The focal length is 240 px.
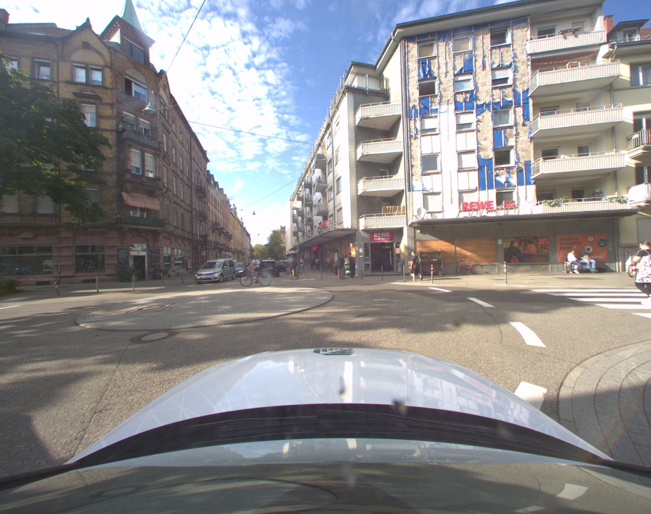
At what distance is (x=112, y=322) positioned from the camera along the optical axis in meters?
5.98

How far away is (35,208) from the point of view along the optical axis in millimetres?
18319

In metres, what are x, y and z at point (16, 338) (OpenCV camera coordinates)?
(-6.54, 1.70, 5.08)

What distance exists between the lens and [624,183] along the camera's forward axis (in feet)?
50.5

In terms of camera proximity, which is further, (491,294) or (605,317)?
(491,294)

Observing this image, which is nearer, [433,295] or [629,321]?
[629,321]

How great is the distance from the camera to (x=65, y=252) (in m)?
18.6

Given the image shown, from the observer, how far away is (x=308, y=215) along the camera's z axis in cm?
3819

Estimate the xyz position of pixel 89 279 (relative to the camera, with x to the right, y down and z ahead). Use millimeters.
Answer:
(-18673, 1861, 18896)

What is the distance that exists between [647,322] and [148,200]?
28.1 meters

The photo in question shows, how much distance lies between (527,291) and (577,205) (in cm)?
1059

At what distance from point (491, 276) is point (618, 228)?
9.00m

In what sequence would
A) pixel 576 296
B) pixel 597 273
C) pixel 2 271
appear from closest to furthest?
pixel 576 296
pixel 597 273
pixel 2 271

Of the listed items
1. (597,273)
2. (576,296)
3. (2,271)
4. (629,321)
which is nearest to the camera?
(629,321)

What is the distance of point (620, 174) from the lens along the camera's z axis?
50.7ft

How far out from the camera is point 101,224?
19156 mm

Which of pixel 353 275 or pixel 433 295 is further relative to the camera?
pixel 353 275

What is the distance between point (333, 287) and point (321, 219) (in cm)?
1812

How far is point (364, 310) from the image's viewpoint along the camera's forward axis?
22.0ft

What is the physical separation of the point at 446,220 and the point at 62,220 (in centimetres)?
2799

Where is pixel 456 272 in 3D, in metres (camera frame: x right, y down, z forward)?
(8.76, 1.19, 16.91)

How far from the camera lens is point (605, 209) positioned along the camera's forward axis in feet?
48.4

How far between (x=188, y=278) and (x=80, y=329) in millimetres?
19740
